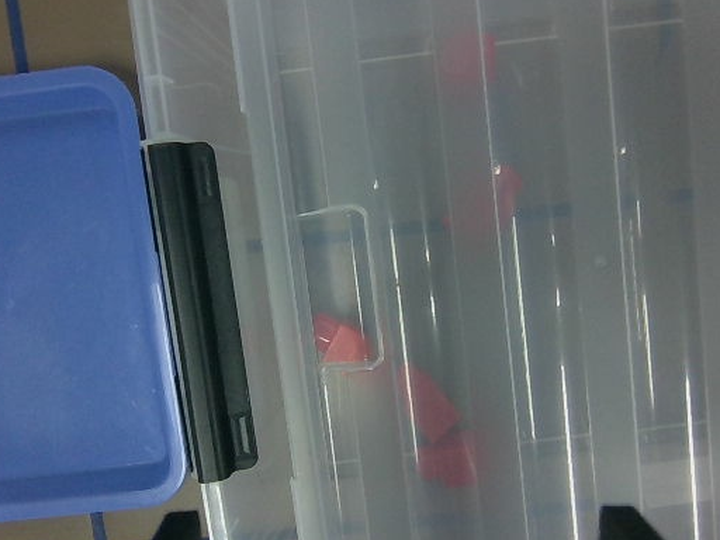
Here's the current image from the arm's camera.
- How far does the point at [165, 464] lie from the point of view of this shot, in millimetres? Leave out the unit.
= 516
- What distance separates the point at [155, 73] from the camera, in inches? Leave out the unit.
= 12.8
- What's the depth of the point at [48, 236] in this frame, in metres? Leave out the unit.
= 0.504
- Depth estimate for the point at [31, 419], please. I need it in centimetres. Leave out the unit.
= 51.8
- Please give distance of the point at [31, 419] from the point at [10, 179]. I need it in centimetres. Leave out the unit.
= 19.2
